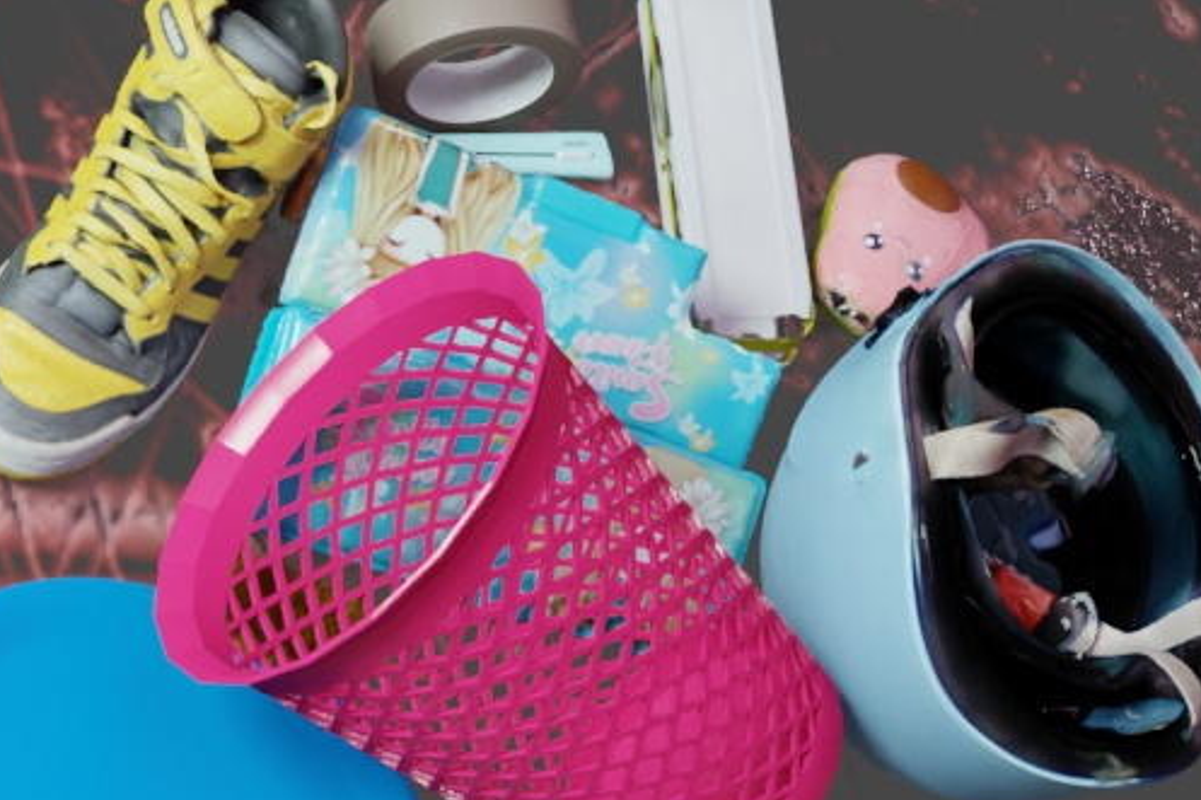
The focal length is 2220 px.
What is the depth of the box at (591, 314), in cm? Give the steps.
Edge pixels: (297, 231), (777, 386)
Actual size ≈ 21.2 cm
Size in the image = √((777 − 297)² + (386 − 231)²) = 504 px
Depth = focal length × actual size / size in the image = 2220 × 21.2 / 504 = 93.4 cm
